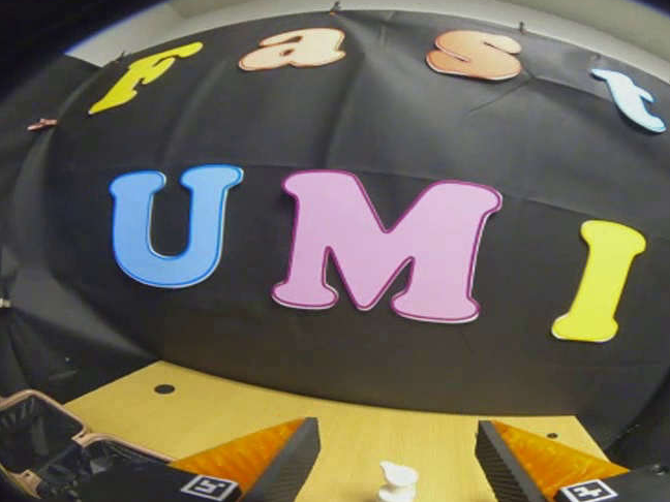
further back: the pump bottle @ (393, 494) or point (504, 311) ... Point (504, 311)
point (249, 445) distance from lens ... 4 in
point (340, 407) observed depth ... 24 in
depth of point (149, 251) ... 24 in
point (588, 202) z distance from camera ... 17 in
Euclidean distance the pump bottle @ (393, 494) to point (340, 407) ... 14 in
